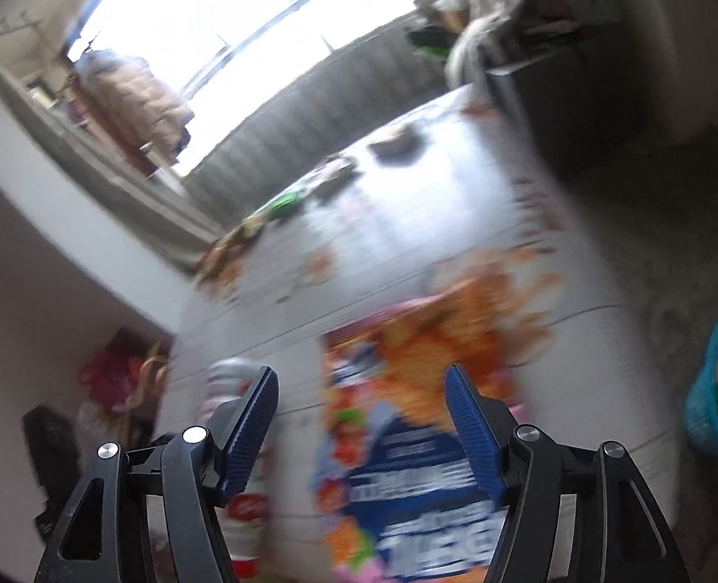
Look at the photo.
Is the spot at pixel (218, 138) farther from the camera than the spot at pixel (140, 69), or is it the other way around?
The spot at pixel (218, 138).
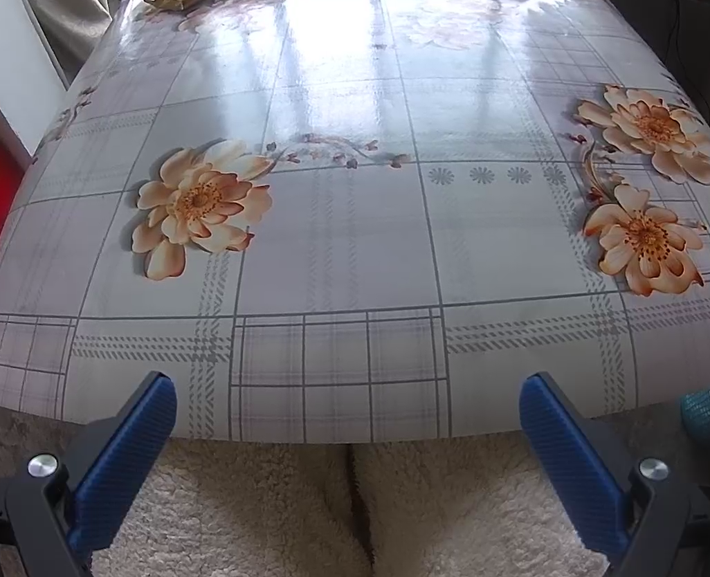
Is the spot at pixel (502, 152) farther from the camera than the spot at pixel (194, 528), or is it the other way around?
The spot at pixel (502, 152).
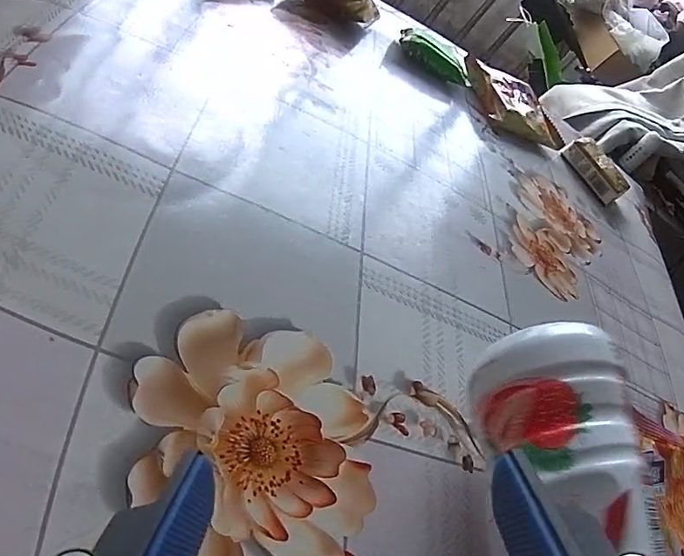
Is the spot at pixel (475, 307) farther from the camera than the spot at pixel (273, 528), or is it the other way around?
The spot at pixel (475, 307).
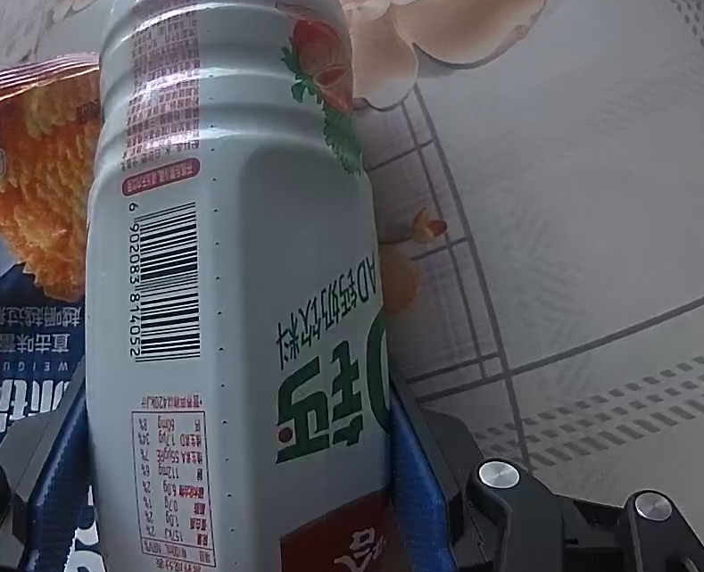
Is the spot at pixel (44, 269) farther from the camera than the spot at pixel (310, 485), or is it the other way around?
The spot at pixel (44, 269).
